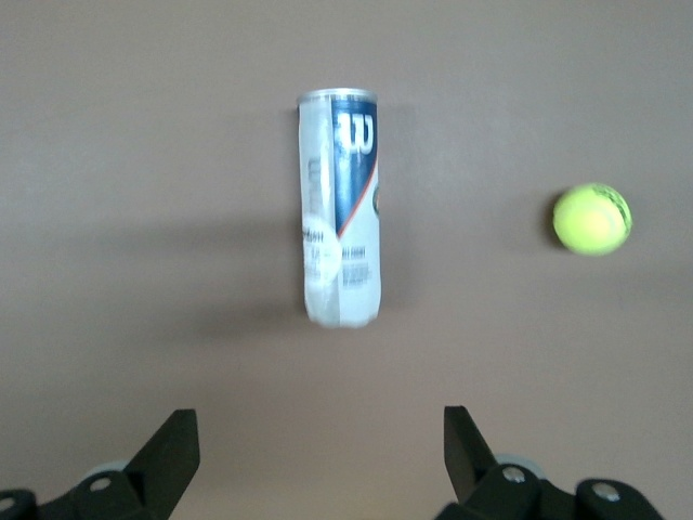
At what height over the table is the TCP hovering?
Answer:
0.290 meters
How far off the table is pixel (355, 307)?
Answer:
0.070 meters
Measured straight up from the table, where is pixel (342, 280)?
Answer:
0.074 meters
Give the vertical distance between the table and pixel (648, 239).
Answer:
0.000 meters
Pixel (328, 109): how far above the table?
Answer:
0.078 meters
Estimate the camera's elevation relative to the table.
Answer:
0.441 meters
